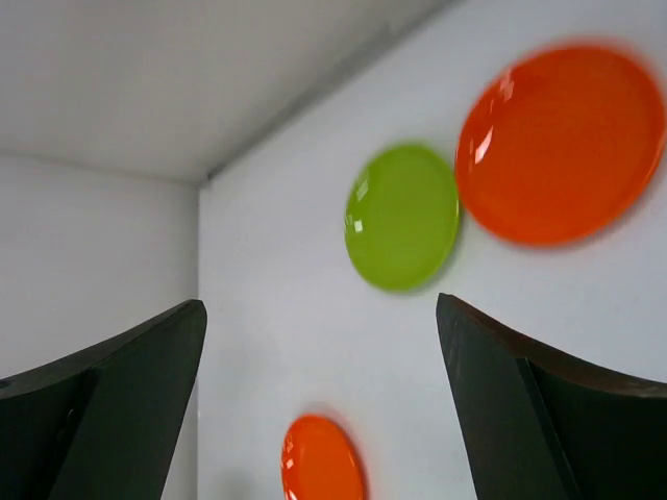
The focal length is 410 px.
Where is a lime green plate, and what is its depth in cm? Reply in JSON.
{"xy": [401, 214], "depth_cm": 42.6}
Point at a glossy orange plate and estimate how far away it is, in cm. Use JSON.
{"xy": [561, 143], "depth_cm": 30.8}
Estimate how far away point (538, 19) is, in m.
0.334
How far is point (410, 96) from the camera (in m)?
0.436
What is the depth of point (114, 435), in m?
0.088
